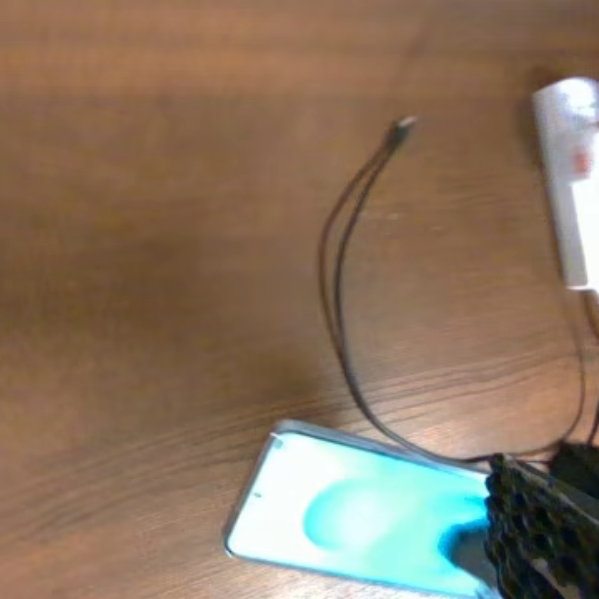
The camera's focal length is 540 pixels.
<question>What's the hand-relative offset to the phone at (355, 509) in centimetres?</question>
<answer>Right 4.9 centimeters, down 10.6 centimeters, forward 9.3 centimeters</answer>
